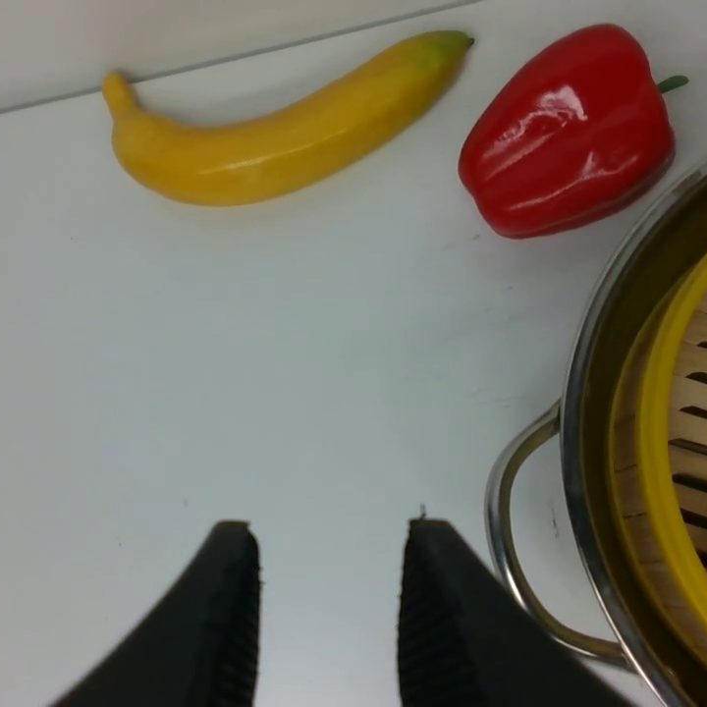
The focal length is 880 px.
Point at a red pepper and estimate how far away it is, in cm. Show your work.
Pixel: (566, 153)
Opposite edges: (513, 78), (635, 199)
Size in pixels = √((635 − 513)² + (199 − 78)²) = 172 px
True size ≈ 7.4 cm
Depth = focal length × true size ÷ size in pixels = 880 × 7.4 ÷ 172 = 37.9 cm
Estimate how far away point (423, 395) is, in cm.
41.4
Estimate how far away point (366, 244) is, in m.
0.435
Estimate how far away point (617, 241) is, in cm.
41.8
